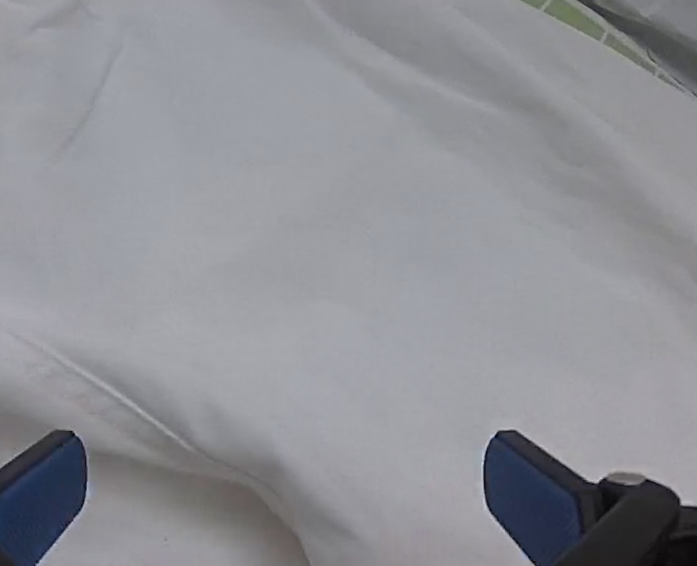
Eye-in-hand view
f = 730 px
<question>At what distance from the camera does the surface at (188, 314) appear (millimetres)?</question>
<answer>221 millimeters</answer>
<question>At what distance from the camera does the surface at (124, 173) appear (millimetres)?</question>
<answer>246 millimeters</answer>
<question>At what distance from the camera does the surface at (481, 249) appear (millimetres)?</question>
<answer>279 millimeters</answer>
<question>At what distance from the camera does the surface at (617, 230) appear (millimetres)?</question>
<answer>298 millimeters</answer>
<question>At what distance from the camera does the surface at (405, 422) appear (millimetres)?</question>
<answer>223 millimeters</answer>
